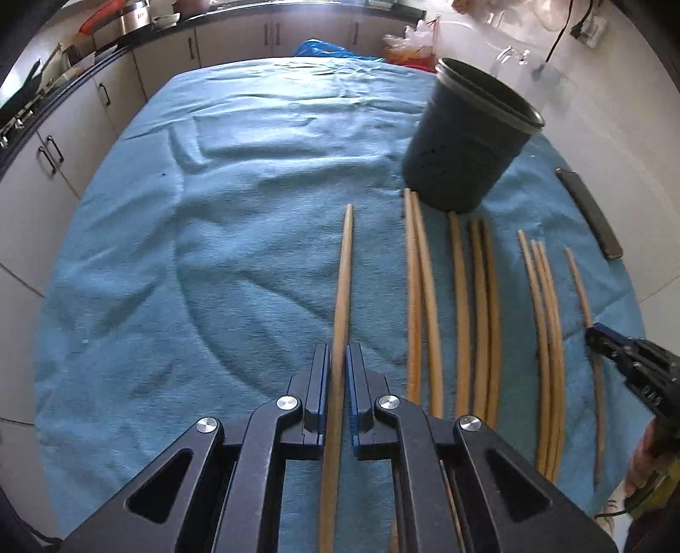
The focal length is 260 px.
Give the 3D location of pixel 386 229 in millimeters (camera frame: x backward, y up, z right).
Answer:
(-171, 36, 33)

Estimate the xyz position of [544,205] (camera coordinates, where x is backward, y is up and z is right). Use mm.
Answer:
(-222, 90, 238)

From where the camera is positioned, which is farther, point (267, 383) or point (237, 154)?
point (237, 154)

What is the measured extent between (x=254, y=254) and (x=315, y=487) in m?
0.134

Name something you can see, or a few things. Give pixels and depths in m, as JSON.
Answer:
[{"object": "wooden chopstick", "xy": [342, 297], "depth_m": 0.143}, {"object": "dark round utensil holder", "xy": [463, 144], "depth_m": 0.133}, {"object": "blue towel", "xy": [212, 238], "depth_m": 0.152}]

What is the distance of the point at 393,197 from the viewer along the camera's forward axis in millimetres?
185

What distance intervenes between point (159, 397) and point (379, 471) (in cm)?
12.2

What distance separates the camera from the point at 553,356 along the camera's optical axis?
0.459 feet

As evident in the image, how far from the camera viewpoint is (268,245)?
155mm

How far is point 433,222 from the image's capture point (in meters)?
0.180

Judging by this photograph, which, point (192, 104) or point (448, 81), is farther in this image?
point (192, 104)

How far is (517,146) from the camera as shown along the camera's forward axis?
121 mm

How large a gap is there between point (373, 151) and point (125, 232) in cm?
21.6

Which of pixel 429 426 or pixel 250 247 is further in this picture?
pixel 250 247

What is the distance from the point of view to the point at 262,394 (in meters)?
0.118

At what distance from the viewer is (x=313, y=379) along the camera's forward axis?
89 millimetres

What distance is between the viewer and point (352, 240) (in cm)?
16.3

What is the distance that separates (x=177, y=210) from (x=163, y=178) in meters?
0.049
